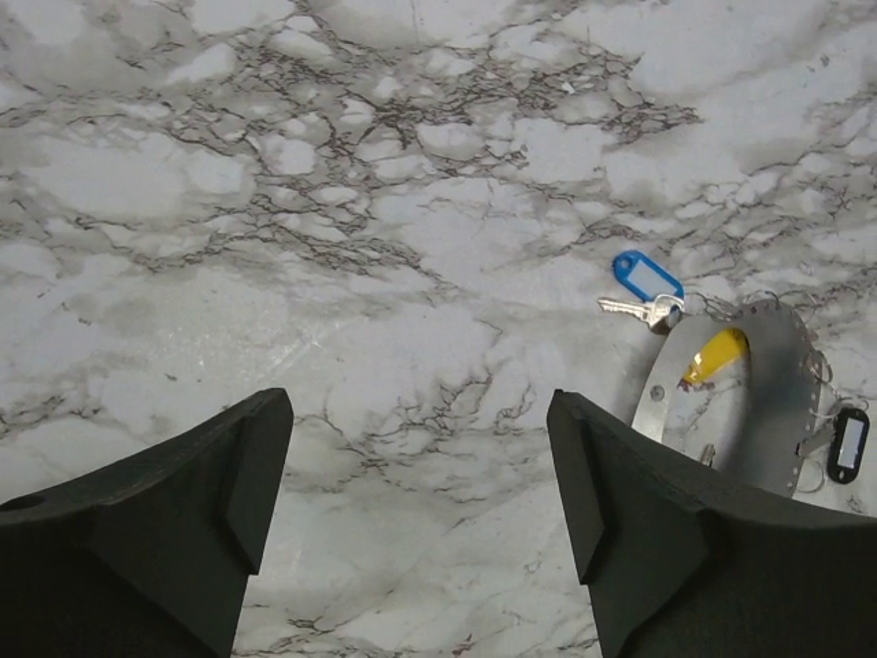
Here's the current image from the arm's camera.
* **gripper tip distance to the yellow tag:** 254 mm.
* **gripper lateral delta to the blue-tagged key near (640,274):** Right by 127 mm.
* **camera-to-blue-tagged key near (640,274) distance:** 326 mm.
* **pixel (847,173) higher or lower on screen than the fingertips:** Higher.
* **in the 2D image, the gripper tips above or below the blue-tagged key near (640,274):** Below.
